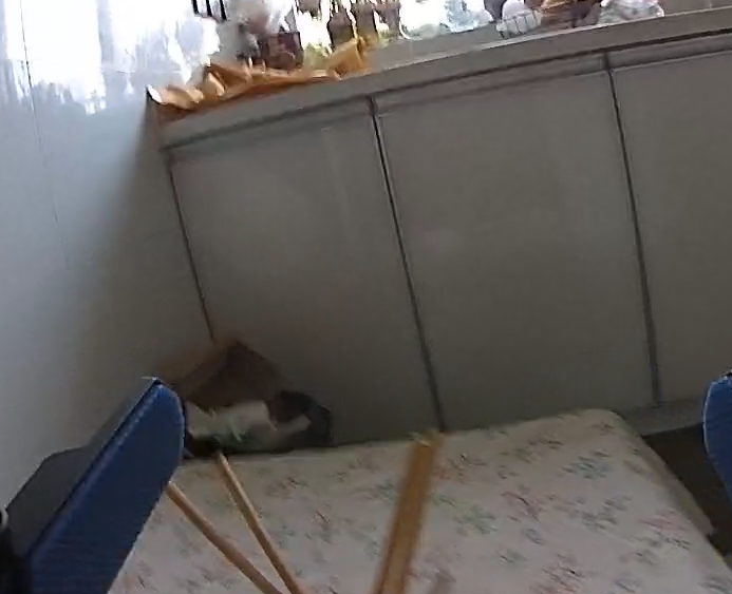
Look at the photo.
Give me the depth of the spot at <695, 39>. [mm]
901 mm.
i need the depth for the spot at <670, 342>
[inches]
41.5 in.
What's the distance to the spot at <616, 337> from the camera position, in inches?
42.1 in.
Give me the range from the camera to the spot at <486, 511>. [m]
0.587 m.
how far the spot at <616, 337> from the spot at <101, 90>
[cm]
95.2 cm.
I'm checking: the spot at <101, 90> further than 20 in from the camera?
Yes.
